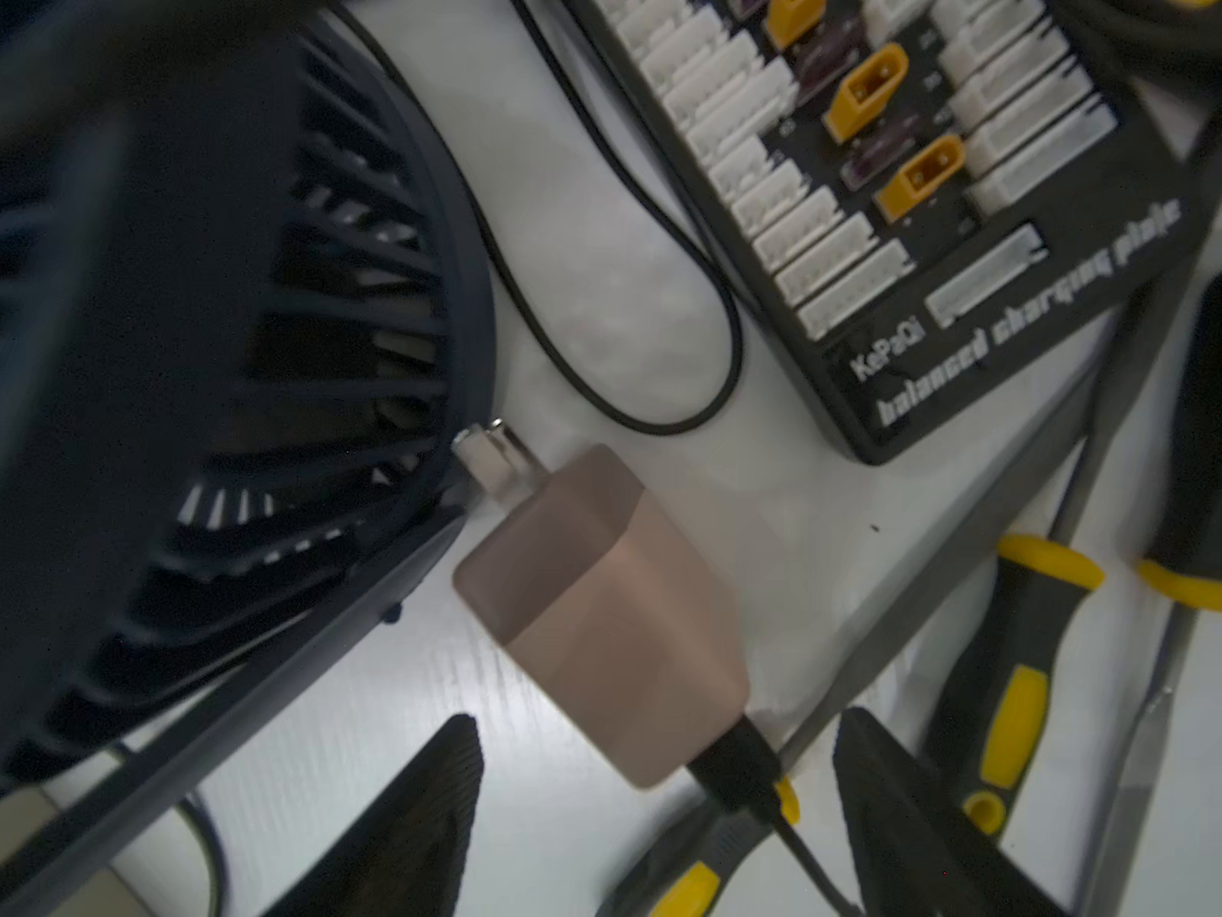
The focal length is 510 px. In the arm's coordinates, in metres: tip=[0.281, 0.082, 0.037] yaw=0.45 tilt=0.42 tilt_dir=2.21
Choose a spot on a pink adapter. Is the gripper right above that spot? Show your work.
Pink adapter: pixel (612, 612)
Going straight down, the gripper lands at: (658, 743)
Error right in the picture ≈ -0.007 m
Error up in the picture ≈ 0.028 m
Picture right, in the arm's axes = (cos(yaw), sin(yaw)) = (cos(0.45), sin(0.45)) = (0.900, 0.435)
Picture up, in the arm's axes = (-sin(yaw), cos(yaw)) = (-0.435, 0.900)
Move = error right · picture right + error up · picture up = -0.007 · (0.900, 0.435) + 0.028 · (-0.435, 0.900) = (-0.018, 0.022) m
Target = tip + move = (0.281, 0.082) + (-0.018, 0.022) = (0.263, 0.104) m
Distance to move = √((-0.018)² + 0.022²) = 0.028 m
Lined up (within 0.02 m)? 0.028 ≥ 0.02, so no
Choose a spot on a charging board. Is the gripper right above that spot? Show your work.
Charging board: pixel (920, 197)
Going straight down, the gripper lands at: (658, 743)
Error right in the picture ≈ 0.046 m
Error up in the picture ≈ 0.092 m
Picture right, in the arm's axes = (cos(yaw), sin(yaw)) = (cos(0.45), sin(0.45)) = (0.900, 0.435)
Picture up, in the arm's axes = (-sin(yaw), cos(yaw)) = (-0.435, 0.900)
Move = error right · picture right + error up · picture up = 0.046 · (0.900, 0.435) + 0.092 · (-0.435, 0.900) = (0.001, 0.103) m
Target = tip + move = (0.281, 0.082) + (0.001, 0.103) = (0.282, 0.185) m
Distance to move = √(0.001² + 0.103²) = 0.103 m
Lined up (within 0.02 m)? 0.103 ≥ 0.02, so no
